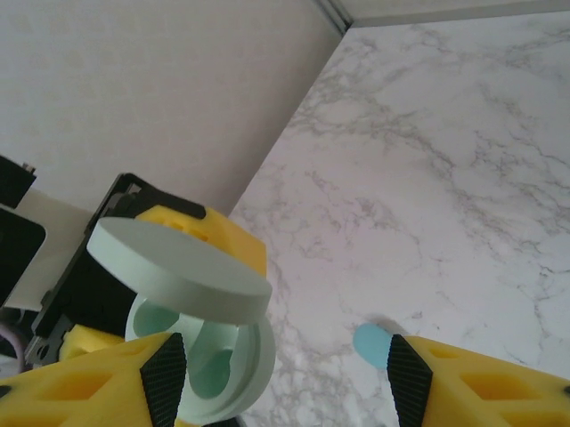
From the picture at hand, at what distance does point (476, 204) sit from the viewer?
415 millimetres

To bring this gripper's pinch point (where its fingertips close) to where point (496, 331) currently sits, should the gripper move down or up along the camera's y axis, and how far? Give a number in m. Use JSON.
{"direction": "down", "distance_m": 0.084}

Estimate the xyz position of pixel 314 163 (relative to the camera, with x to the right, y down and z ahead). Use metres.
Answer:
(0.052, -0.092, 0.643)

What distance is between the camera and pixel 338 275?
0.505 m

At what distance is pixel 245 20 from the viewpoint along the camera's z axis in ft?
2.270

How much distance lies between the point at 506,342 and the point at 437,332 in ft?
0.218

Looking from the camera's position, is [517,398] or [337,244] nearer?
[517,398]

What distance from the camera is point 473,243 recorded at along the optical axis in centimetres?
39.9

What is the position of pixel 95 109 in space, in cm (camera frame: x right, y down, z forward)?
(-33.1, -18.0, 59.8)

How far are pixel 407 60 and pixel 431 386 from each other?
63.0 cm

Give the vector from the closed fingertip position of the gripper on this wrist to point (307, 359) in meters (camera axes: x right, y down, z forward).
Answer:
(0.028, 0.167, 0.386)

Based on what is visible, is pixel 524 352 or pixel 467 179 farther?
pixel 467 179

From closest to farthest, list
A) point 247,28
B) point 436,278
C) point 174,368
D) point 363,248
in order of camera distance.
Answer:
point 174,368 < point 436,278 < point 363,248 < point 247,28

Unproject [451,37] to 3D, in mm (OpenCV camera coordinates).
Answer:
(264, -280, 549)

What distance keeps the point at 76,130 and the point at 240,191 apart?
360 mm

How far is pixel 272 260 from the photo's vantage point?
0.610 metres

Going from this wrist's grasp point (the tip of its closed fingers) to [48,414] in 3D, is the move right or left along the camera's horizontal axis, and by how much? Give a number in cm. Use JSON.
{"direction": "left", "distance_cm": 4.0}

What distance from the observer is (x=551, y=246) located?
347 mm

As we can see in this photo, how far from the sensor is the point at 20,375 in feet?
0.219

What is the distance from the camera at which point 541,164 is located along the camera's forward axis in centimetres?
38.5

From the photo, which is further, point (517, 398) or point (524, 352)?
point (524, 352)

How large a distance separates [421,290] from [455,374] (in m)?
0.377

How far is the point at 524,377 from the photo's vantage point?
0.217 ft

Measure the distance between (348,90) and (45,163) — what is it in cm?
55.4

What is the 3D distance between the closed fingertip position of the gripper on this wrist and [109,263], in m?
0.054

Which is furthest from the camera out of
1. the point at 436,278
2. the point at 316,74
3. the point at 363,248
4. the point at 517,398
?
the point at 316,74

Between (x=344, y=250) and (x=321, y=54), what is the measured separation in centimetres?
52.6
